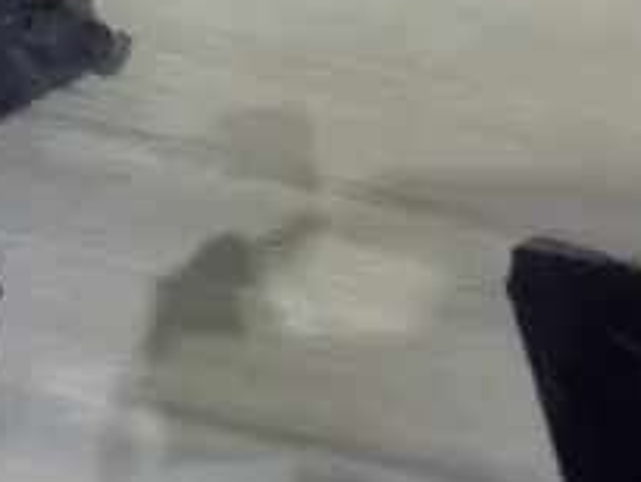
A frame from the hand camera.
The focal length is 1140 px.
Input: What depth would a depth sensor at the camera report for the spot at pixel <461, 264> in millimetres? A rough figure will do. Tell me briefly.
Output: About 403 mm from the camera.
Input: how far is the spot at pixel <114, 420> from the spot at pixel <595, 217> in real life
I need it in millimetres. A rough figure will do. Answer in a sentence.
Output: My estimate is 182 mm.
Input: How far is the spot at pixel <461, 264> away from the spot at pixel <7, 336> in millimetres? A rough figure will do. Tell me briefly.
Output: approx 162 mm
Input: Estimate, in the real 3D scene, the distance from the spot at pixel <489, 151> to the spot at pixel <236, 82>. I need it in millimetres. A rough figure will do. Answer in a sentence.
Output: That's roughly 92 mm.
Input: Can you tell how far the spot at pixel <595, 217> is from the camera in millimetres? A rough figure will do. Tell me briefly.
Output: Estimated at 403 mm.
Input: At what distance from the camera does the spot at pixel <7, 336> appear in millimetres? A rough figure will do. Answer in a sentence.
Output: The depth is 401 mm.
